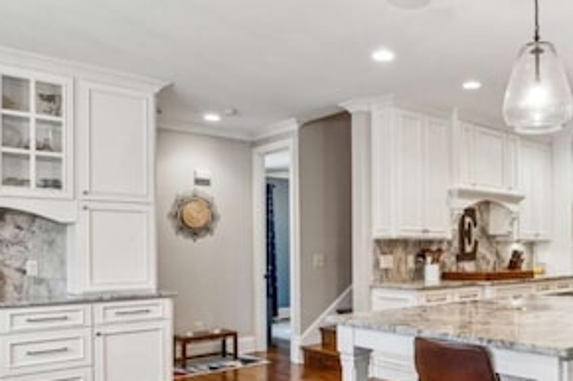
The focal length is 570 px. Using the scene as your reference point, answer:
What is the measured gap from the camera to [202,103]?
18.9 ft

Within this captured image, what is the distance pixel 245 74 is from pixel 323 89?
707 mm

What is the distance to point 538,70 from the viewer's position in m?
2.56

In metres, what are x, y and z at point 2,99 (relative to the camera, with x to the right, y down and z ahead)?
(-1.92, -0.60, 4.61)

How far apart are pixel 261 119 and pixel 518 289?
3.23 meters

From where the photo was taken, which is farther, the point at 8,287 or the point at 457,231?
the point at 457,231

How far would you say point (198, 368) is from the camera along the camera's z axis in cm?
581

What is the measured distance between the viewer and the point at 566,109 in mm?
2516

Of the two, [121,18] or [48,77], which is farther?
[48,77]

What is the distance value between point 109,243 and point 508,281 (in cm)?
367

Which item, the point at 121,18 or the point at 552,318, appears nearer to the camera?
the point at 552,318

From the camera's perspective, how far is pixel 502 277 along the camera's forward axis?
17.9ft

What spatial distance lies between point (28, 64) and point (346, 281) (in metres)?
3.67

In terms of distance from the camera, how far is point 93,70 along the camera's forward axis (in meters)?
4.76

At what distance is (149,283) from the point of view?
4.84m

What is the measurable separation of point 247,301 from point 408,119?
288 cm

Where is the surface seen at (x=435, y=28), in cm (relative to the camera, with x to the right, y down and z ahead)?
(96, -101, 361)

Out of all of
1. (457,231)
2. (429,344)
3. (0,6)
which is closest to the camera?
(429,344)

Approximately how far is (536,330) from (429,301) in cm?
298

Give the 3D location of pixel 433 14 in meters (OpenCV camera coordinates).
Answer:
(0.89, -1.02, 3.40)

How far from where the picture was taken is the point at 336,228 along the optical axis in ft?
21.4

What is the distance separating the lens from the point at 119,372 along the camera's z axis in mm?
4432

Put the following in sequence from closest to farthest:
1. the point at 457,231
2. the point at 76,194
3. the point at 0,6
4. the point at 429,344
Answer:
the point at 429,344, the point at 0,6, the point at 76,194, the point at 457,231
